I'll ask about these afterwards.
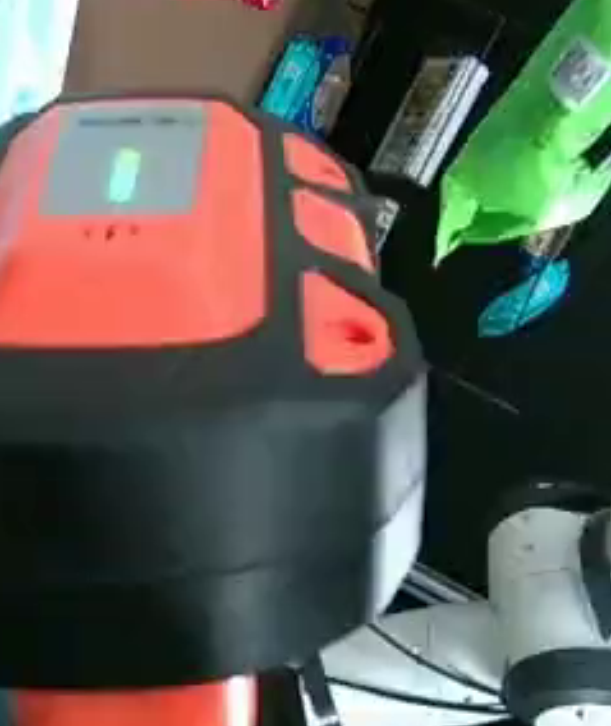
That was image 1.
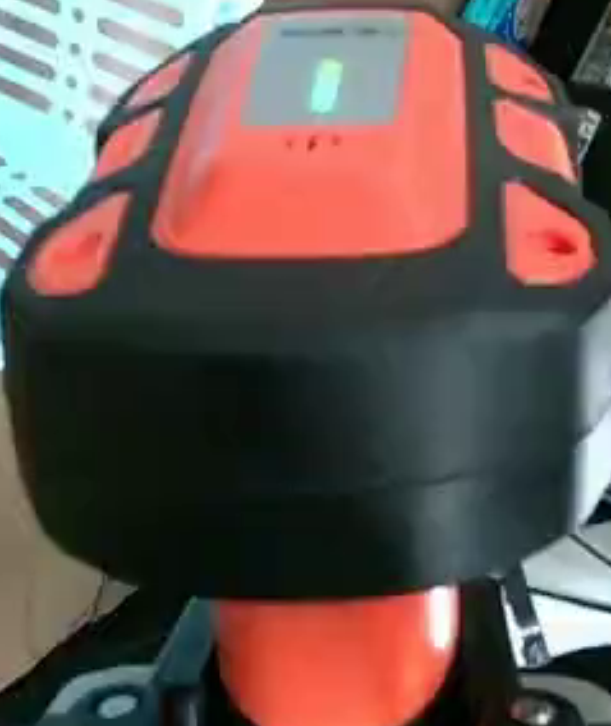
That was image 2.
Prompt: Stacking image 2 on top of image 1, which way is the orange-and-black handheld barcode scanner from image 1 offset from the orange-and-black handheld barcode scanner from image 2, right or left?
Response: left

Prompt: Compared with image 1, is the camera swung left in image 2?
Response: yes

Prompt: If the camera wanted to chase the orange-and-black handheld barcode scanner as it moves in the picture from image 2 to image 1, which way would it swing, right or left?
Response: left

